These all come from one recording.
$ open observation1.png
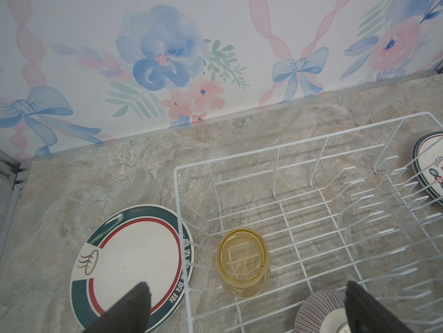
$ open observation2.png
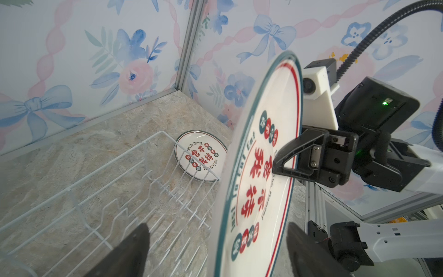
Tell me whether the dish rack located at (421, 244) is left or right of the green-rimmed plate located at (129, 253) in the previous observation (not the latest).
right
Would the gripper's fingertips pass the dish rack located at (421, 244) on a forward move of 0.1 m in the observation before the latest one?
no
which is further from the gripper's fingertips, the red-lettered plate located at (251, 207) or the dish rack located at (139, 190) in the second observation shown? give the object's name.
the dish rack
